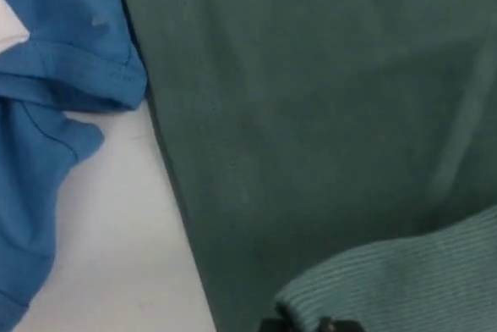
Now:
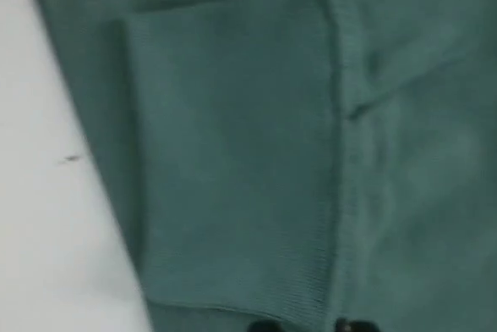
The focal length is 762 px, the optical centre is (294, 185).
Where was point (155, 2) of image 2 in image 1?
[273, 205]
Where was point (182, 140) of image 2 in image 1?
hidden
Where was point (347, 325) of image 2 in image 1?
on the gripper
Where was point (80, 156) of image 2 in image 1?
out of view
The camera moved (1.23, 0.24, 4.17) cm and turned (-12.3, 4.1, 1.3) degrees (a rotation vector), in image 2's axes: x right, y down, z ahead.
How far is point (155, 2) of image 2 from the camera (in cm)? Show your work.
Same point in image 1: (273, 205)
Lens distortion: small
Corrected for the turn = (273, 205) rotated by (12.3, -4.1, -1.3) degrees = (216, 40)
Disparity in x = 216 - 155 = 61 px
Pixels from centre = 216 - 294 = -78 px
Depth = (focal length · move right - pixels from centre · move ahead) / disparity = (762 · 1.23 - (-78) · 4.17) / 61 = (937.26 - (-325.26)) / 61 = 1262.52 / 61 = 20.7 cm
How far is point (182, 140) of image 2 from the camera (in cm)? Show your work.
Same point in image 1: hidden, so can't triangulate
Estimated depth ≈ 21.1 cm
